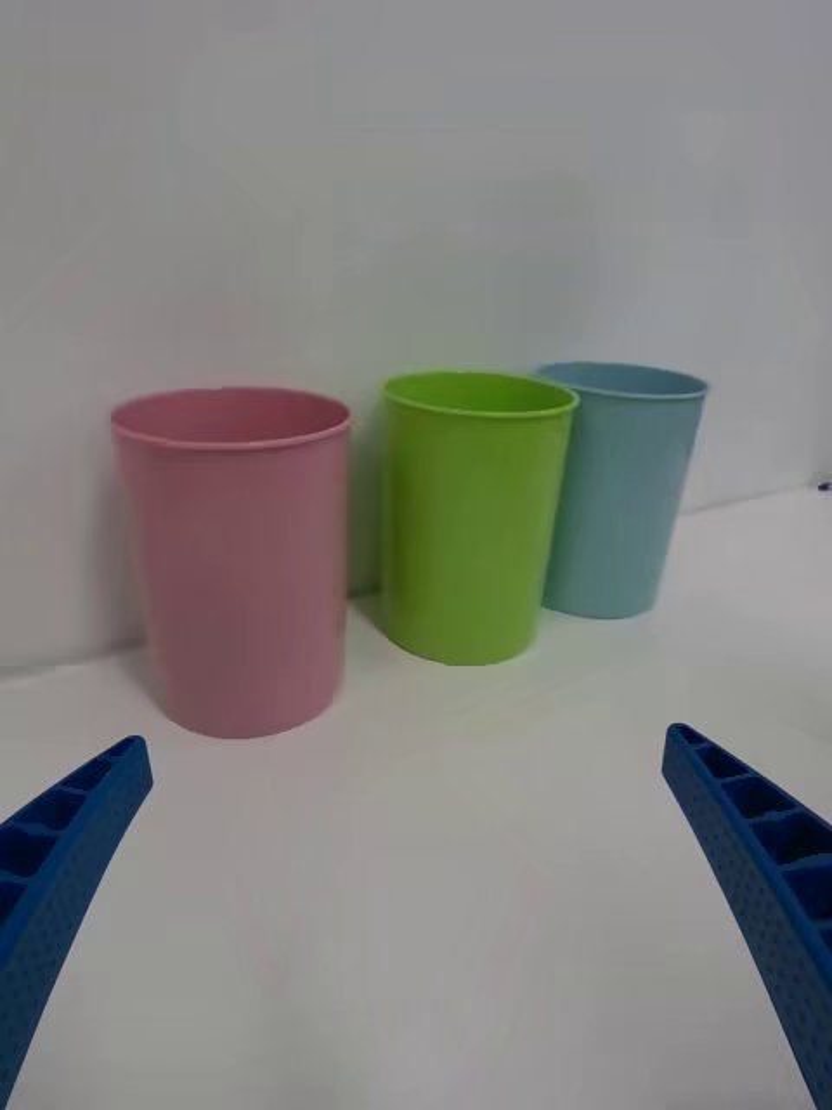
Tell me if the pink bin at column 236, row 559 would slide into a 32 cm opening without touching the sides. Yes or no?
yes
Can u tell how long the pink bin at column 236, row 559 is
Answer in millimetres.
about 268 mm
